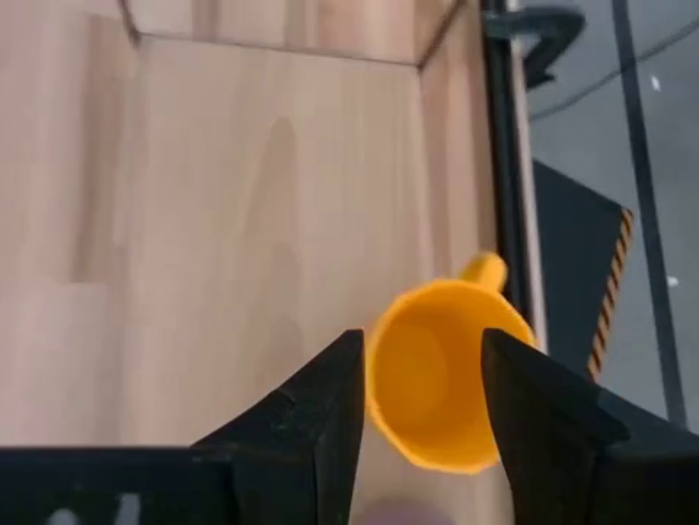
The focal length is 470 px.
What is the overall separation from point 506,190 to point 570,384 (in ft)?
1.10

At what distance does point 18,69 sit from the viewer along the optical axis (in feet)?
1.14

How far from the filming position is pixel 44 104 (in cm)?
34.5

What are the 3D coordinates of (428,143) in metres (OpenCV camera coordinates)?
(0.066, -0.098, 0.391)

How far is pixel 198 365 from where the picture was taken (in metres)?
0.29

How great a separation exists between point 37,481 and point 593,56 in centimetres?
188.4

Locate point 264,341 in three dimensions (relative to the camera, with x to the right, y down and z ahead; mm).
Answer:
(-52, 49, 299)

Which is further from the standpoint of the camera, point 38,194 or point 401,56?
point 401,56

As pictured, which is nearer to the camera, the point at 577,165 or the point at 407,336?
the point at 407,336

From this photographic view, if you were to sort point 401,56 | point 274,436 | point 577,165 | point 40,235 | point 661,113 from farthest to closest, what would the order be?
point 661,113, point 577,165, point 401,56, point 40,235, point 274,436

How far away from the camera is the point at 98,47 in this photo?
36.1 cm

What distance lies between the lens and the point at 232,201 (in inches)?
12.30

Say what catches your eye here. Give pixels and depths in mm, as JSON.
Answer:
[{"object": "orange mug", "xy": [431, 382], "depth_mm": 295}]

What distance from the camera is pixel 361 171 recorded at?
335 millimetres

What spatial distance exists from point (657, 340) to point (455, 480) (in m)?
1.38

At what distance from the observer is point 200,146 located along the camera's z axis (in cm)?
31.5

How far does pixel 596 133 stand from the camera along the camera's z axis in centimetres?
148.4

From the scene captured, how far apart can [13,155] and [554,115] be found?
1479 millimetres
